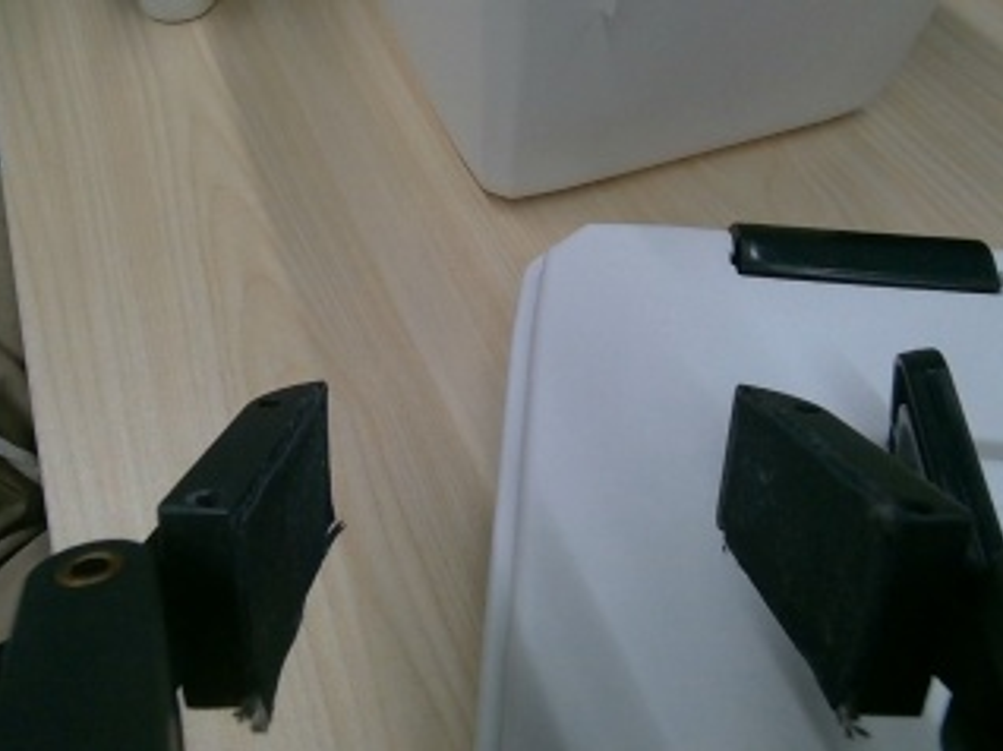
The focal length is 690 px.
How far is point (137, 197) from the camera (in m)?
0.234
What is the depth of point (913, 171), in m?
0.239
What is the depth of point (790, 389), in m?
0.161
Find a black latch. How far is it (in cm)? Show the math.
Location: (862, 257)
Edges: (731, 249), (996, 267)
Size in the image = sqrt((996 - 731)**2 + (267 - 249)**2) = 266 px
Real size ~ 6.7 cm
Depth = focal length * real size / size in the image = 690 * 6.7 / 266 = 17.4 cm
